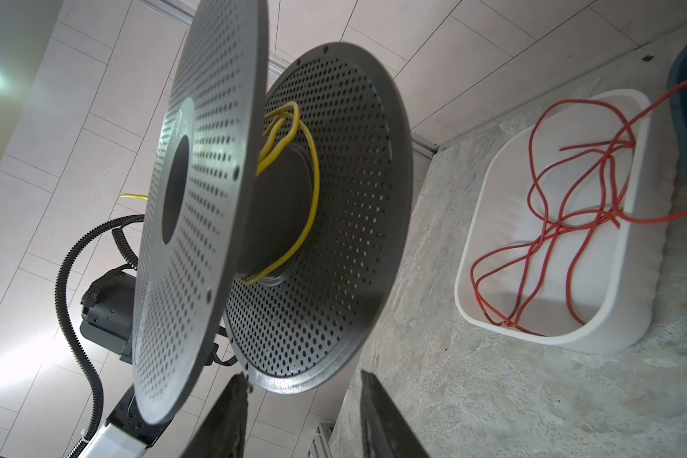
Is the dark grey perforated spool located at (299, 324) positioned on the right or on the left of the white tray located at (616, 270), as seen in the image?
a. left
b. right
a
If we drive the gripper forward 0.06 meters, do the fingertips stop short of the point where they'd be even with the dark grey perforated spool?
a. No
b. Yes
a
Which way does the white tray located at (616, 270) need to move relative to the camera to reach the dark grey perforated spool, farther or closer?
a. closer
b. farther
a
